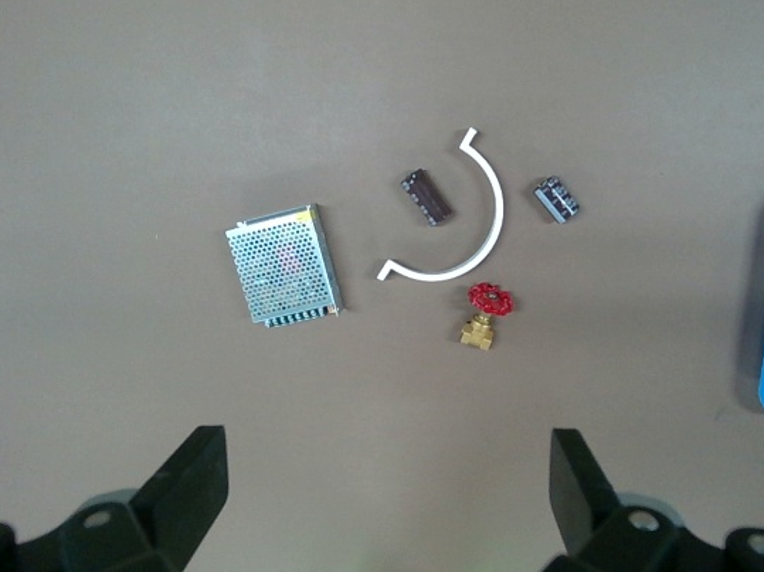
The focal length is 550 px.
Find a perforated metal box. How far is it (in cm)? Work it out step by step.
Pixel: (281, 252)
Endpoints: (270, 216), (298, 321)
Apparent size = sqrt((298 - 270)^2 + (321 - 216)^2) = 109 px
True size ≈ 12.5 cm
Distance from the camera = focal length * true size / apparent size = 550 * 12.5 / 109 = 63.1 cm
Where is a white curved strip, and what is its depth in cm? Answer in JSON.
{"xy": [467, 149], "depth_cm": 59.8}
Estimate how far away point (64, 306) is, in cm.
67.5
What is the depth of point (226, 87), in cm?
62.3
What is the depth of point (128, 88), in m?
0.629
